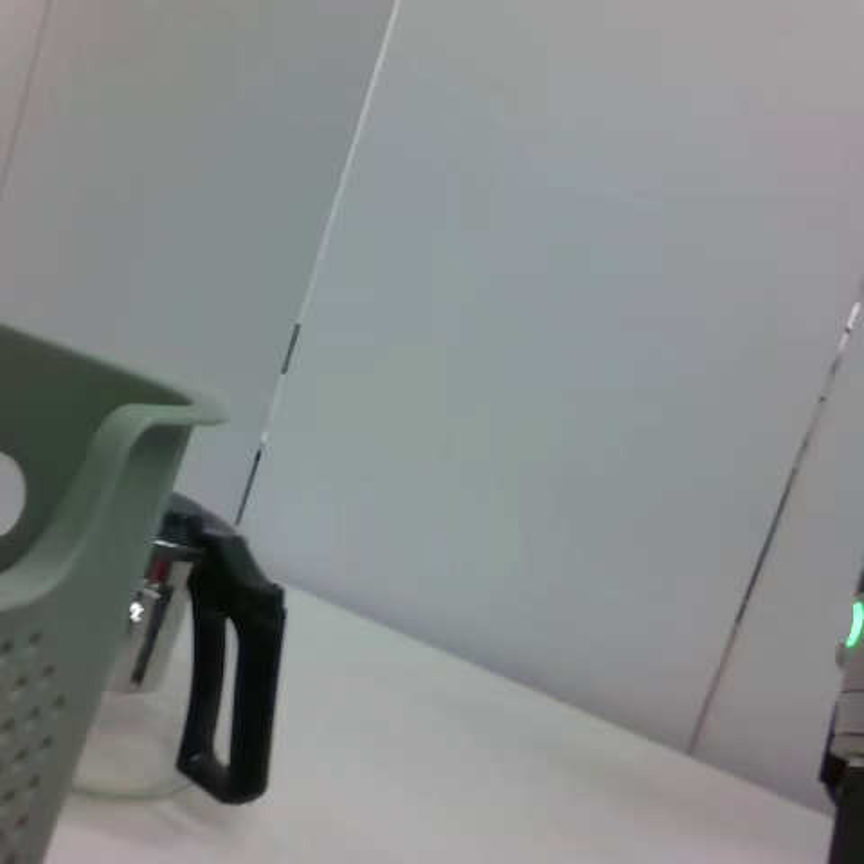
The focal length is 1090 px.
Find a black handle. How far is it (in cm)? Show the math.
Location: (231, 589)
Endpoints: (225, 803), (241, 539)
Apparent size = √((241 − 225)² + (803 − 539)²) = 264 px
Physical size ≈ 10.9 cm
Depth = focal length × physical size / apparent size = 1090 × 10.9 / 264 = 45.0 cm
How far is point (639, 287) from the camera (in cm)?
81.7
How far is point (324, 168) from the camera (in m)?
0.86
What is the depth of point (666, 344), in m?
0.81
